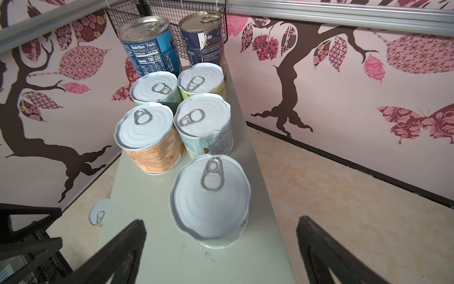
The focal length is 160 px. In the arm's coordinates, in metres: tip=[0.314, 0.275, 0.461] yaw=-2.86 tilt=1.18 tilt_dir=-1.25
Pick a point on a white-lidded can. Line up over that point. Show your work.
White-lidded can: at (210, 193)
Going straight down, the gripper lands at: (223, 238)
Offset right in the picture ≈ -0.012 m
Offset up in the picture ≈ 0.034 m
Picture right, in the arm's axes = (cos(yaw), sin(yaw)) = (cos(-2.86), sin(-2.86)) = (-0.961, -0.278)
Picture up, in the arm's axes = (-sin(yaw), cos(yaw)) = (0.278, -0.961)
Move = offset right × picture right + offset up × picture up = -0.012 × (-0.961, -0.278) + 0.034 × (0.278, -0.961) = (0.021, -0.029) m
Goal = tip + move = (0.314, 0.275) + (0.021, -0.029) = (0.335, 0.246) m
Length of the move = √(0.021² + (-0.029)²) = 0.036 m
Already lined up (within 0.02 m)? 0.036 ≥ 0.02, so no
